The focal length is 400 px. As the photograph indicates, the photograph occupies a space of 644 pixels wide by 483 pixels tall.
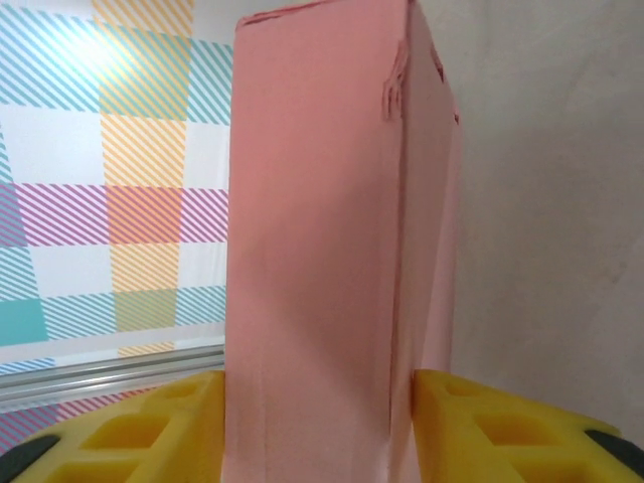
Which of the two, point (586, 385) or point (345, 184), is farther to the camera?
point (586, 385)

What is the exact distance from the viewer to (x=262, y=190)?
0.247 feet

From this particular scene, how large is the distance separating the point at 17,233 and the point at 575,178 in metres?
0.538

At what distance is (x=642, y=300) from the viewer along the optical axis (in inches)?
4.74

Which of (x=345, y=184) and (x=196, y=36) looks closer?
(x=345, y=184)

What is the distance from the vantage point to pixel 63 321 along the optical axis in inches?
21.88

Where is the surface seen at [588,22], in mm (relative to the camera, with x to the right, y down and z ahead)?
(91, -74, 131)

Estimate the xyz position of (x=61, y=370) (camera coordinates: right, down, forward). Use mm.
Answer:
(-393, 198, 604)

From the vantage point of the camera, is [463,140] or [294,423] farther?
[463,140]

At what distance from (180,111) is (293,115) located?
403 millimetres

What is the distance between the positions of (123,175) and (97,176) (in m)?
0.027

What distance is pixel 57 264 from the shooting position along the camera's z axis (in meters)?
0.495

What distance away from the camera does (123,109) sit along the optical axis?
408 millimetres

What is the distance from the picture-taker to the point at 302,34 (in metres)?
0.071

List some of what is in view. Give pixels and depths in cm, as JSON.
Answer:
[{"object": "paper box", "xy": [322, 201], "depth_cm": 7.2}]

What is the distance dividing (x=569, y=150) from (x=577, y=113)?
0.041 ft

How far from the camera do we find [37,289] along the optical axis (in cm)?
50.7

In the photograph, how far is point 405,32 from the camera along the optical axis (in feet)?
0.214
